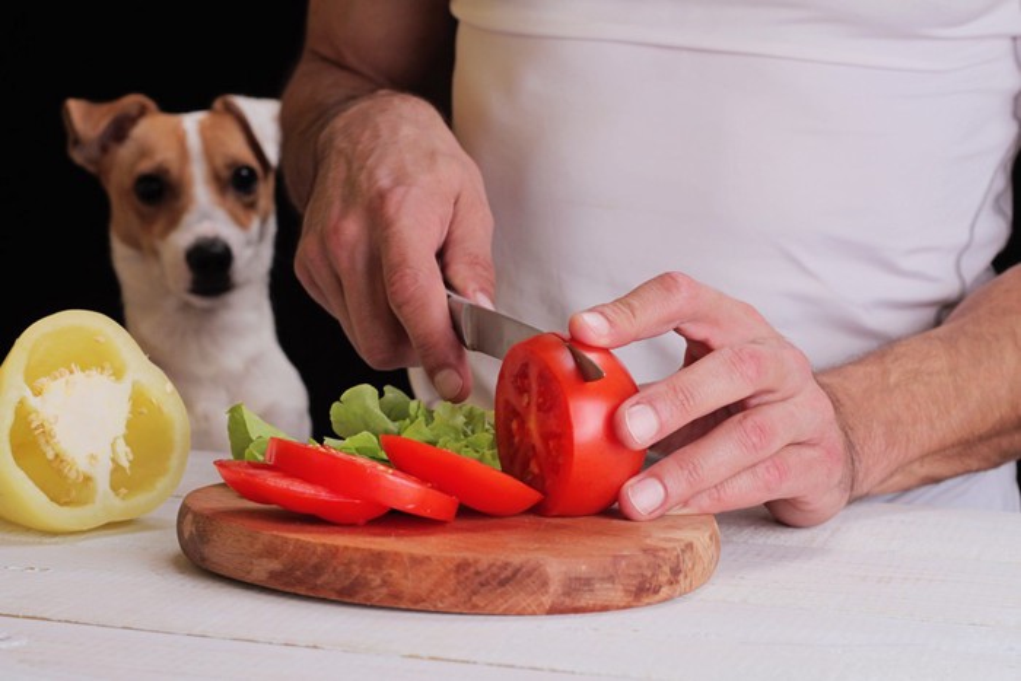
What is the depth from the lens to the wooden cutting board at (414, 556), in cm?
104.2
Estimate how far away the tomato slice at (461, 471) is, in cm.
108.5
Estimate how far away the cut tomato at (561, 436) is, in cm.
109.1
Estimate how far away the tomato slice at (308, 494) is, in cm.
106.8
